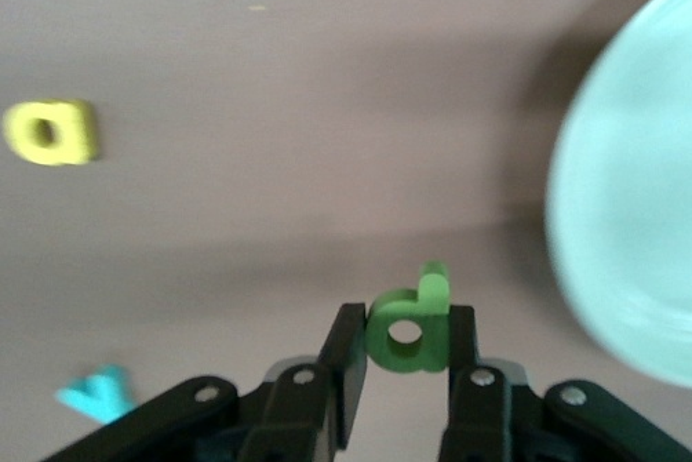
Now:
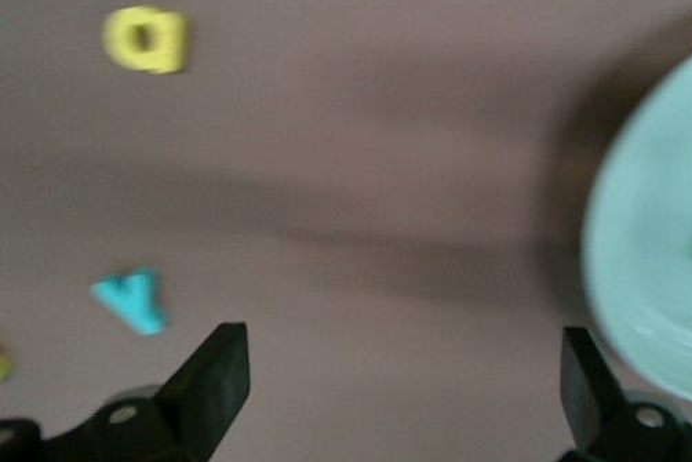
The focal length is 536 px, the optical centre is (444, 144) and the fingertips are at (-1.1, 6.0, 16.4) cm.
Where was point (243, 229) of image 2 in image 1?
[200, 304]
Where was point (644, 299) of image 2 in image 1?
[634, 288]
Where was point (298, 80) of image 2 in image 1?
[220, 139]
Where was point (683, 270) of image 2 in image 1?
[670, 249]
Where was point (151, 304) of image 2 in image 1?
[124, 402]
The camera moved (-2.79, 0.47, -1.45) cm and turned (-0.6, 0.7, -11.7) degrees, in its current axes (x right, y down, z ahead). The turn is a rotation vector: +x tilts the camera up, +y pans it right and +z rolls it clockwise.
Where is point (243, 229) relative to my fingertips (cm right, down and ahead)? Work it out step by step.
Same point in image 1: (200, 304)
Lens distortion: small
Corrected for the turn = (200, 304) rotated by (0.6, -0.7, 11.7) degrees = (166, 245)
Parallax in x = 166 - 243 = -77 px
Pixels from centre = 166 - 444 = -278 px
Depth = (focal length * move right - pixels from centre * move ahead) / parallax = (536 * (-2.79) - (-278) * (-1.45)) / (-77) = (-1495.44 - 403.1) / (-77) = -1898.54 / (-77) = 24.7 cm
Right of the camera = (x - centre x) * depth / focal length = (243 - 444) * 24.7 / 536 = -9.3 cm
Down from the camera = (y - centre y) * depth / focal length = (229 - 144) * 24.7 / 536 = 3.9 cm
From the fingertips = (right, down, depth) - fingertips = (-9.3, 3.9, 24.7) - (-1.1, 6.0, 16.4) = (-8.2, -2.1, 8.3) cm
Between the fingers? no
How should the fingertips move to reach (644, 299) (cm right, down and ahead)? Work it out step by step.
Same point in image 1: (634, 288)
Lens distortion: small
Corrected for the turn = (634, 288) rotated by (0.6, -0.7, 11.7) degrees = (594, 316)
Parallax in x = 594 - 644 = -50 px
Pixels from centre = 594 - 444 = 150 px
Depth = (focal length * move right - pixels from centre * move ahead) / parallax = (536 * (-2.79) - 150 * (-1.45)) / (-50) = (-1495.44 - (-217.5)) / (-50) = -1277.94 / (-50) = 25.6 cm
Right of the camera = (x - centre x) * depth / focal length = (644 - 444) * 25.6 / 536 = 9.6 cm
Down from the camera = (y - centre y) * depth / focal length = (299 - 144) * 25.6 / 536 = 7.4 cm
From the fingertips = (right, down, depth) - fingertips = (9.6, 7.4, 25.6) - (-1.1, 6.0, 16.4) = (10.7, 1.4, 9.2) cm
Between the fingers? no
